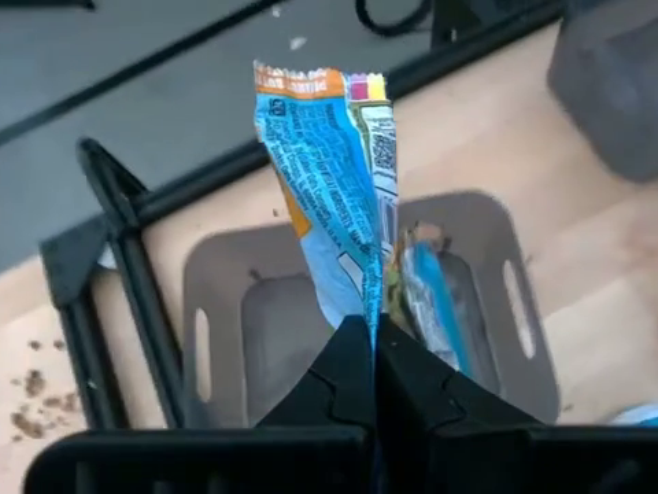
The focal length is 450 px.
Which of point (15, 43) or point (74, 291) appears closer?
point (74, 291)

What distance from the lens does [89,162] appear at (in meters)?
0.35

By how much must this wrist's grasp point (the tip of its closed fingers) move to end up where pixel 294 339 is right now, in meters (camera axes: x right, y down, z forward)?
(-0.034, 0.048, 0.218)

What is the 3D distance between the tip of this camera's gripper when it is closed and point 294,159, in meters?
0.04

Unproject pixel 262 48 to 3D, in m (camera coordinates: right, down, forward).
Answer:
(-0.228, -0.677, 1.515)

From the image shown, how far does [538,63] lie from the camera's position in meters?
0.38

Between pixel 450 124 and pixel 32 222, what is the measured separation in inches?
57.25

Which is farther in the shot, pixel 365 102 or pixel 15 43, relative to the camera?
pixel 15 43

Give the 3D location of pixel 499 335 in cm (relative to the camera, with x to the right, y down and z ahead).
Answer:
(11.9, 6.2, 31.0)

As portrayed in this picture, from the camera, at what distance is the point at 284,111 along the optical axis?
0.11 metres

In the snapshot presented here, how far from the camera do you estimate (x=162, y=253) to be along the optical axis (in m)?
0.36

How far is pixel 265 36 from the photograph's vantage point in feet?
5.03

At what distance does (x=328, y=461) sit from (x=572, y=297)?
0.33m

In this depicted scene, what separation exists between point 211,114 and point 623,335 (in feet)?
4.51

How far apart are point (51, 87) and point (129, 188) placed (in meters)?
1.56

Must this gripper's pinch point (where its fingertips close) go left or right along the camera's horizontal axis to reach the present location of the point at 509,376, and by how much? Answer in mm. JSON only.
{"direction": "right", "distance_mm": 114}

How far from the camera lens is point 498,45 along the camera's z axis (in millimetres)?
385

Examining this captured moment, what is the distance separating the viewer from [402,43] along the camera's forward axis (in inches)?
56.86

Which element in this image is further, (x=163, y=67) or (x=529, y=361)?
(x=163, y=67)

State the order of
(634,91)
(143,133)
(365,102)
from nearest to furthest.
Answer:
(365,102), (634,91), (143,133)

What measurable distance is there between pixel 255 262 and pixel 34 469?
0.958ft

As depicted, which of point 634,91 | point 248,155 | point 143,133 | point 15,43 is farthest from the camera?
point 15,43

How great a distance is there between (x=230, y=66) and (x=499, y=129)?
133.9 centimetres

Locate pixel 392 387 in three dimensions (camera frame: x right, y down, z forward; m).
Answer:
(0.011, 0.024, 0.077)

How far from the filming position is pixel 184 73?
1.52 m

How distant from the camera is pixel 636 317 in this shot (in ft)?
1.00

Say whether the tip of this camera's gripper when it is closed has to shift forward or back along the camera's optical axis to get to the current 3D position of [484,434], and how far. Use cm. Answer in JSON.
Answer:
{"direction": "back", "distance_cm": 6.5}
